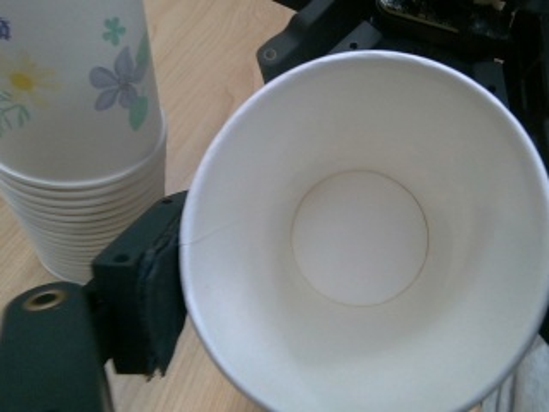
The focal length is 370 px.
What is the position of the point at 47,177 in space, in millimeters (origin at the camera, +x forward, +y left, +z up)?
(149, 86, 11)

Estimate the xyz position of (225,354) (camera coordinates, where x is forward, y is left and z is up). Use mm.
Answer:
(75, 9, -29)

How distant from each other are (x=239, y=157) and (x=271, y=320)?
39mm

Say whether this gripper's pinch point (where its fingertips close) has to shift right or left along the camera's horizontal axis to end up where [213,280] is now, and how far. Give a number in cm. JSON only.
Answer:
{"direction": "left", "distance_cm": 3.3}

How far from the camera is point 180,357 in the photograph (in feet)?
0.69

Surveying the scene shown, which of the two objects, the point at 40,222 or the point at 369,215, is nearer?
the point at 369,215

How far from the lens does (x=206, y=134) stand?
1.026ft

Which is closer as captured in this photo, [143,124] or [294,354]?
[294,354]

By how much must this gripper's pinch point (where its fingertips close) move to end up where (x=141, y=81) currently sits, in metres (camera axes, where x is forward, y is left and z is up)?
(0.033, 0.069, 0.048)

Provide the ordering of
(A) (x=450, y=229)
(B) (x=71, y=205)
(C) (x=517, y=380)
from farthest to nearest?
(C) (x=517, y=380) > (B) (x=71, y=205) > (A) (x=450, y=229)

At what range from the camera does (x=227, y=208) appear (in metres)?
0.09

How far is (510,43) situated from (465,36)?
0.02 metres

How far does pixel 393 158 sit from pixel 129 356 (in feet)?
0.25

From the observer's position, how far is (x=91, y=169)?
0.495 ft

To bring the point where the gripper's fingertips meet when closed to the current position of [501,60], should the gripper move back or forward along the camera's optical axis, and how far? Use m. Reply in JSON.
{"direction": "forward", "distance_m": 0.020}

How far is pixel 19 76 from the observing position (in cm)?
12.0

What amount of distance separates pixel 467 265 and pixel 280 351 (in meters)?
0.05

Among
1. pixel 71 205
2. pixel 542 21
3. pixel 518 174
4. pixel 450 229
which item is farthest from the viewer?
pixel 71 205

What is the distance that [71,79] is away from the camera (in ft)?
0.40

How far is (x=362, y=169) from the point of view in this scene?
10.2cm

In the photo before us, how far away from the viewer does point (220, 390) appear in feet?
0.68

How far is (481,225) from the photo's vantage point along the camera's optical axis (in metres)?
0.08

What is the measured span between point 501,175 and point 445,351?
0.04 metres

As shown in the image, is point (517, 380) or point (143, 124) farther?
point (517, 380)

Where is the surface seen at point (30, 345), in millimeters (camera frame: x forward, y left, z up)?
(57, 35, -20)

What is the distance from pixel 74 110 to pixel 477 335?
13.6cm

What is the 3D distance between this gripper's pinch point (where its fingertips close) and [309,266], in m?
0.02
